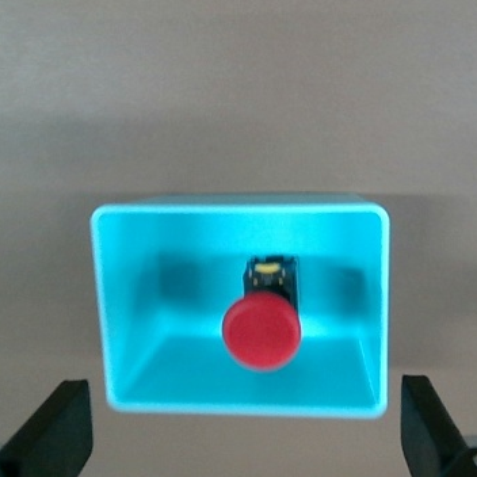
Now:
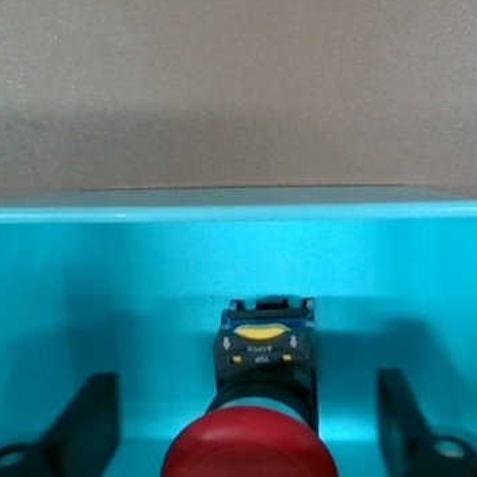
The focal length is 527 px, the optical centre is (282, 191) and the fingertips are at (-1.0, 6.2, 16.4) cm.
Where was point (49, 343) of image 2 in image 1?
[152, 278]
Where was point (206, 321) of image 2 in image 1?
[238, 268]
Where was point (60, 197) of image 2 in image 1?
[167, 197]
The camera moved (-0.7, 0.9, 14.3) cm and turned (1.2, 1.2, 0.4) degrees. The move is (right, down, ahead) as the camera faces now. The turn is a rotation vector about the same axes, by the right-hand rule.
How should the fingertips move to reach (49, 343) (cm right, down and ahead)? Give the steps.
Same point in image 1: (152, 278)
Lens distortion: small
Without the rotation = (152, 278) rotated by (-1.2, -1.2, -0.4) degrees = (140, 291)
Shift in x = 140 − 49 = 91 px
Pixels from centre = 140 − 282 = -142 px
Depth = (focal length × move right − pixels from centre × move ahead) ÷ shift = (527 × (-0.7) − (-142) × 14.3) ÷ 91 = (-368.9 − (-2030.6)) ÷ 91 = 1661.7 ÷ 91 = 18.3 cm
Right of the camera = (x − centre x) × depth ÷ focal length = (49 − 282) × 18.3 ÷ 527 = -8.1 cm
Down from the camera = (y − centre y) × depth ÷ focal length = (343 − 191) × 18.3 ÷ 527 = 5.3 cm
From the fingertips = (right, down, depth) − fingertips = (-8.1, 5.3, 18.3) − (-1.0, 6.2, 16.4) = (-7.1, -0.9, 1.9) cm
Would the fingertips close on that exact spot? no
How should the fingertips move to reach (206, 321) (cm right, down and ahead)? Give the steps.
Same point in image 1: (238, 268)
Lens distortion: small
Without the rotation = (238, 268) rotated by (-1.2, -1.2, -0.4) degrees = (227, 280)
Shift in y = 280 − 321 = -41 px
Pixels from centre = 280 − 191 = 89 px
Depth = (focal length × move down − pixels from centre × move ahead) ÷ shift = (527 × 0.9 − 89 × 14.3) ÷ (-41) = (474.3 − 1272.7) ÷ (-41) = -798.4 ÷ (-41) = 19.5 cm
Right of the camera = (x − centre x) × depth ÷ focal length = (206 − 282) × 19.5 ÷ 527 = -2.8 cm
Down from the camera = (y − centre y) × depth ÷ focal length = (321 − 191) × 19.5 ÷ 527 = 4.8 cm
From the fingertips = (right, down, depth) − fingertips = (-2.8, 4.8, 19.5) − (-1.0, 6.2, 16.4) = (-1.8, -1.4, 3.1) cm
Would the fingertips close on that exact spot? no
